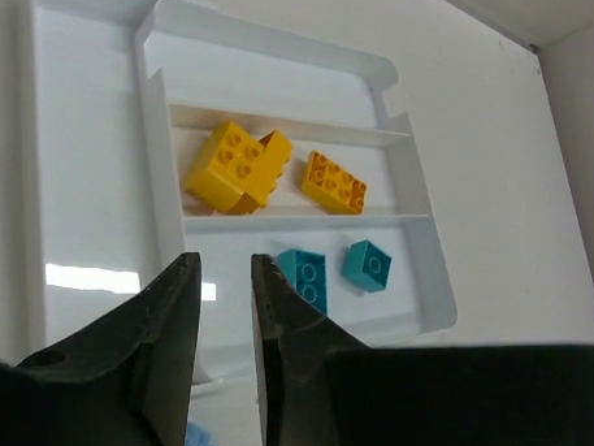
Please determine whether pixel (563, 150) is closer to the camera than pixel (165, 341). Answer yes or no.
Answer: No
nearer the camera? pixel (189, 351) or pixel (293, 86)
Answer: Closer: pixel (189, 351)
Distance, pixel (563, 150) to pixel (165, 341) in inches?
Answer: Estimated: 33.9 in.
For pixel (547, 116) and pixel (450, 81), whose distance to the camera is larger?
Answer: Pixel (547, 116) sits farther back.
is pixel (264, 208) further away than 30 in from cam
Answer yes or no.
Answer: No
